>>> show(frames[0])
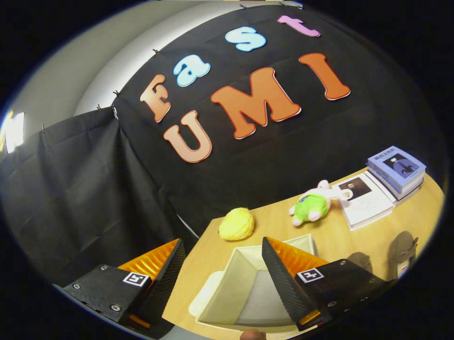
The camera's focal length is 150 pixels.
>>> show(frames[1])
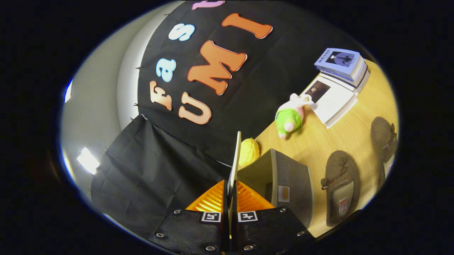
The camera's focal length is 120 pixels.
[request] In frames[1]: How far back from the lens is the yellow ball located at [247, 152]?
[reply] 0.60 metres
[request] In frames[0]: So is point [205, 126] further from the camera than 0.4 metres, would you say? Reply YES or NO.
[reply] YES
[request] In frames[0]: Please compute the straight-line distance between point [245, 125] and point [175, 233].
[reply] 0.90 metres
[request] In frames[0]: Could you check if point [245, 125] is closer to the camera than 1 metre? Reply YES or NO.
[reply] YES
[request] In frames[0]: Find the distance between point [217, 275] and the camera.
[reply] 0.42 metres
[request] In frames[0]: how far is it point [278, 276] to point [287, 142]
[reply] 0.70 metres
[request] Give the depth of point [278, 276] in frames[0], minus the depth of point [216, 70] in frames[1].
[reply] -0.56 metres
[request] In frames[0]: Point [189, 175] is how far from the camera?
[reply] 0.95 metres
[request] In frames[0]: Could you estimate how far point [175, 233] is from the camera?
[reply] 0.94 metres
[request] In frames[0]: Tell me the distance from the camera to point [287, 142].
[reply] 0.69 metres
